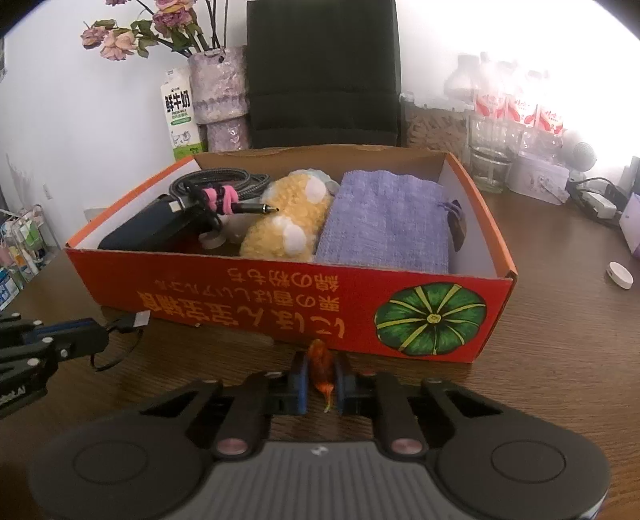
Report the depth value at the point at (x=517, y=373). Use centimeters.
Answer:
Looks like 16.1 cm.
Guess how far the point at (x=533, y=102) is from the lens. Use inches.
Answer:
Approximately 13.5 in.
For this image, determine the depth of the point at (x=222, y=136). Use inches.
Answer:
It's roughly 20.0 in from the lens.
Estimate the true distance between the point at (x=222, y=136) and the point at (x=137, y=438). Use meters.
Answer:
About 0.585 m, straight-line.
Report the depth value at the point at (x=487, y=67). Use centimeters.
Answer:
Close to 34.6 cm.
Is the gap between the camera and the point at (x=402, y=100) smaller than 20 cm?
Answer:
no
